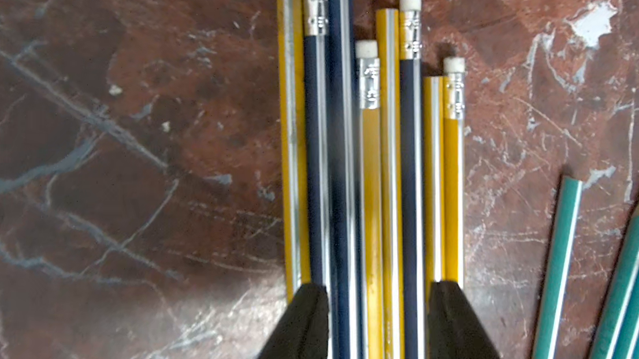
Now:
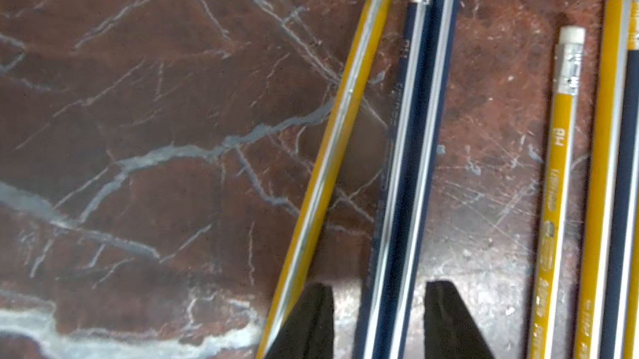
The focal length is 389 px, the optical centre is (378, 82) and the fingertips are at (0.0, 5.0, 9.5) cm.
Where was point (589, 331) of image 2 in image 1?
[391, 338]
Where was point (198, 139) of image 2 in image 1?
out of view
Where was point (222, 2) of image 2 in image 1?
out of view
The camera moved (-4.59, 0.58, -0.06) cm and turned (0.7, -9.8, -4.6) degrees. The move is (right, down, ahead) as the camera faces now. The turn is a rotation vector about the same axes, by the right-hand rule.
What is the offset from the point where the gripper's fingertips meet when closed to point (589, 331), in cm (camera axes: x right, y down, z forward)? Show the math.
Match in image 1: (391, 338)
Lens distortion: small
With the camera's turn undone = (391, 338) rotated by (-0.7, 9.8, 4.6) degrees = (437, 352)
Shift in x = 437 - 589 = -152 px
Pixels from centre = 437 - 378 = 59 px
Depth = (focal length * move right - pixels from centre * move ahead) / shift = (389 * (-4.59) - 59 * (-0.06)) / (-152) = (-1785.51 - (-3.54)) / (-152) = -1781.97 / (-152) = 11.7 cm
Right of the camera ~ 6.3 cm
Down from the camera ~ 7.0 cm
From the fingertips = (right, down, depth) - fingertips = (6.3, 7.0, 11.7) - (0.0, 5.0, 9.5) = (6.3, 2.0, 2.2) cm
Between the fingers? no
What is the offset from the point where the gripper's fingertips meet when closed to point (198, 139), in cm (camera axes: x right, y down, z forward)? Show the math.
Match in image 1: out of view, so can't triangulate
Depth by eye ~ 11.2 cm
Right of the camera = (x - centre x) * depth / focal length = (198 - 378) * 11.2 / 389 = -5.2 cm
Down from the camera = (y - centre y) * depth / focal length = (139 - 82) * 11.2 / 389 = 1.6 cm
From the fingertips = (right, down, depth) - fingertips = (-5.2, 1.6, 11.2) - (0.0, 5.0, 9.5) = (-5.2, -3.4, 1.7) cm
Between the fingers? no
